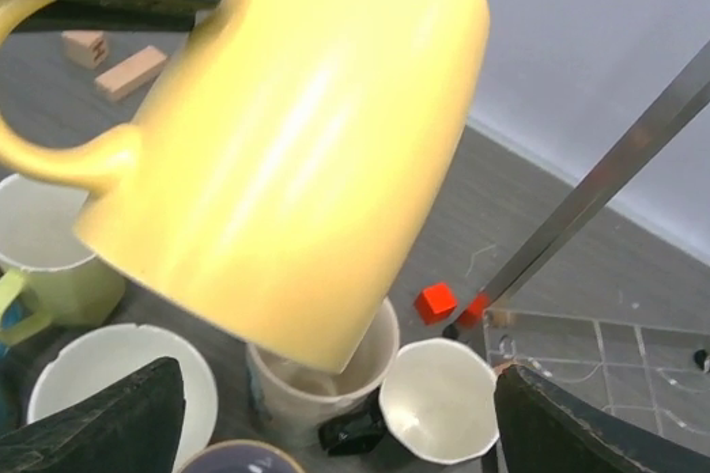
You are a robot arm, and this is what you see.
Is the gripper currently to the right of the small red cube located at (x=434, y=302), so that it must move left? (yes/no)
No
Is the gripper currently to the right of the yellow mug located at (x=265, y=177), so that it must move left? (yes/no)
Yes
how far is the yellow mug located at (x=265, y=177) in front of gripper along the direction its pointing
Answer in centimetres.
Around 1.5 centimetres
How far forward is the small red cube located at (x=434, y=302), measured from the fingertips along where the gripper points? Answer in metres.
Around 0.252 metres
